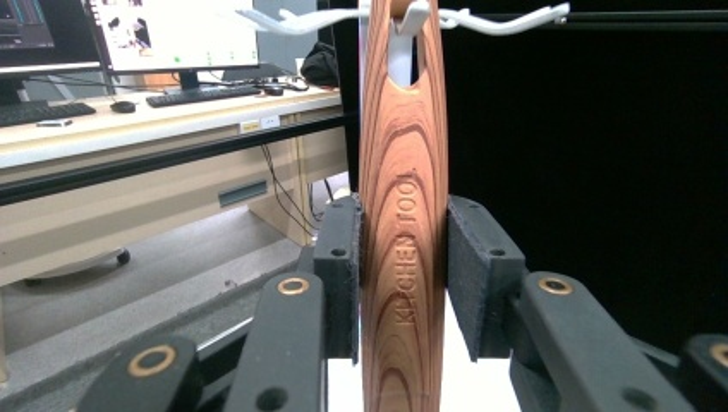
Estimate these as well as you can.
Question: Answer this for the image: the spot at pixel (9, 260) closer to the camera than the spot at pixel (588, 117)? Answer in JSON.
Answer: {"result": false}

Question: Depth ordering question: the spot at pixel (45, 35) in front of the spot at pixel (404, 234) relative to the camera? Answer in JSON.
Answer: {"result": false}

Question: closer to camera: the spot at pixel (81, 383) or the spot at pixel (244, 287)? Answer in JSON.
Answer: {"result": "spot at pixel (81, 383)"}

Question: How far into the scene is the spot at pixel (153, 229), counting from the camera in centimeters? Answer in JSON.
Answer: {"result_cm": 136.2}

Question: Compute the norm of the vector from the spot at pixel (45, 35) to the spot at pixel (588, 117). In centimeters, please. Answer in JSON.
Answer: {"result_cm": 172.9}

Question: what is distance between the spot at pixel (81, 383) and the spot at pixel (404, 234)
In centimeters, please. Answer in JSON.
Answer: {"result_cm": 152.9}

Question: How long would a straight line from the spot at pixel (153, 229) to the spot at pixel (244, 287) be in centimeters? Answer in JSON.
Answer: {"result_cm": 43.5}

